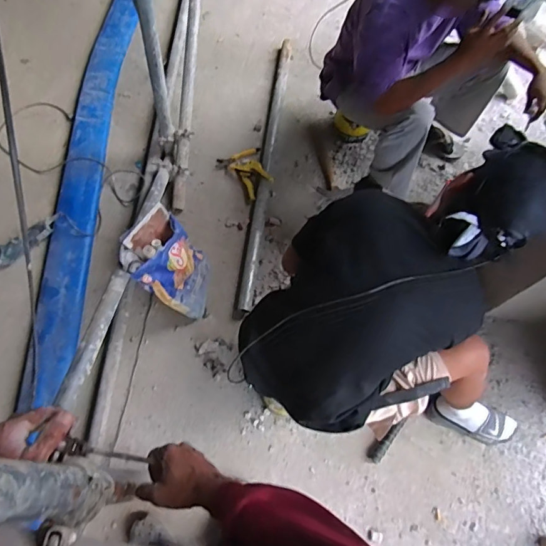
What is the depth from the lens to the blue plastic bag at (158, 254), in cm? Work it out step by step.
Edges: (126, 232), (204, 314)
Actual size across the view ≈ 36.4 cm
Size in the image = √((204 - 126)² + (314 - 232)²) = 113 px
Focal length ≈ 440 px
Distance = focal length × actual size / size in the image = 440 × 36.4 / 113 = 141.7 cm
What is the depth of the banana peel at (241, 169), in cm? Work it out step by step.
Edges: (217, 159), (255, 198)
Actual size across the view ≈ 22.0 cm
Size in the image = √((255 - 217)² + (198 - 159)²) = 54 px
Distance = focal length × actual size / size in the image = 440 × 22.0 / 54 = 179.3 cm
